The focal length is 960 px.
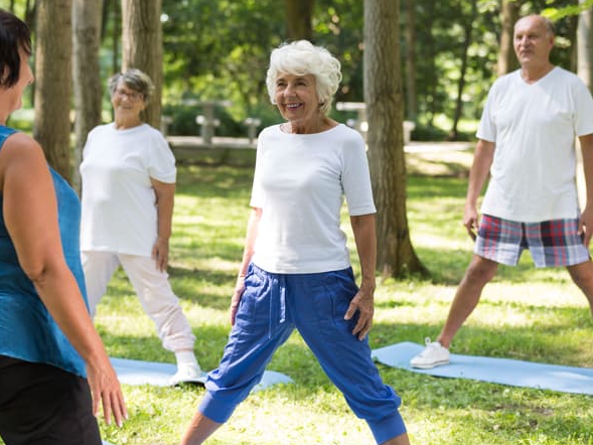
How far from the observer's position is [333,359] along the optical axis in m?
4.02

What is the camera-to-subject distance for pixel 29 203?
8.06 feet

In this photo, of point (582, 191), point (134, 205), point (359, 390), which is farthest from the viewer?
point (582, 191)

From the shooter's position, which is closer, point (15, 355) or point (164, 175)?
point (15, 355)

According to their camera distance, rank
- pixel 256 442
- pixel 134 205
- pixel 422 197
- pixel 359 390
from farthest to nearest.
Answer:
pixel 422 197 > pixel 134 205 > pixel 256 442 > pixel 359 390

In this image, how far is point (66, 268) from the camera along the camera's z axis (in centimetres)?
256

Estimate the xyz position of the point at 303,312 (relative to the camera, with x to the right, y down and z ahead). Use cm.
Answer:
(3, 38, 402)

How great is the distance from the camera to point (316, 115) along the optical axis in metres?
4.10

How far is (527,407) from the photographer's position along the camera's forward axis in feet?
18.5

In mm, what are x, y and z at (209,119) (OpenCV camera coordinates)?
(-2114, -2520, 23403)

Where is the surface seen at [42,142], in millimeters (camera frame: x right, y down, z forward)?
(-2416, -763, 9063)

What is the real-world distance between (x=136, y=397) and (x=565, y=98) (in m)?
3.15

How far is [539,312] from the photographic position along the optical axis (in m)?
8.18

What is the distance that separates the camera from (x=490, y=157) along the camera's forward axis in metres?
6.27

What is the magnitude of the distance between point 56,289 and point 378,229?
23.9 ft

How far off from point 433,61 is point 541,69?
101 feet

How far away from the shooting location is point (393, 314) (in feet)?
27.0

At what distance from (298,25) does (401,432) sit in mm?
18457

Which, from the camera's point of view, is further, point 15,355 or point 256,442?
point 256,442

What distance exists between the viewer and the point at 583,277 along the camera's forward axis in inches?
235

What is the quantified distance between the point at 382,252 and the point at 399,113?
4.55 ft

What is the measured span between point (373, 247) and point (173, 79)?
29533mm

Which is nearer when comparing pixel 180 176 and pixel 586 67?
pixel 586 67
